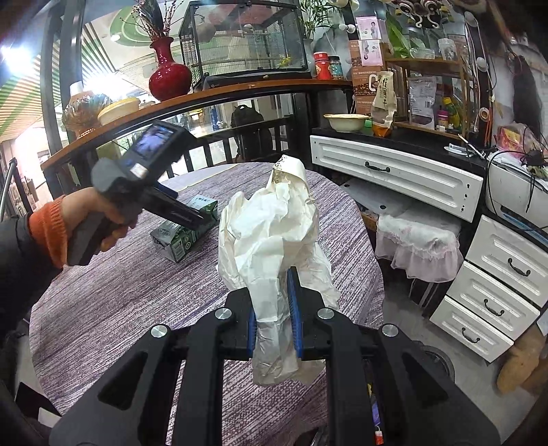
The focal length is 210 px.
How far is the spot at pixel (414, 274) from me, looking through this camera? Answer in a sentence.

I'd say 65.5 centimetres.

Less than 20 centimetres from the camera: is that where the spot at pixel (226, 257) is? (yes/no)

yes

Along the viewing direction, how far away is the spot at pixel (333, 59)? Tell me briefly.

Close to 85.2 centimetres.

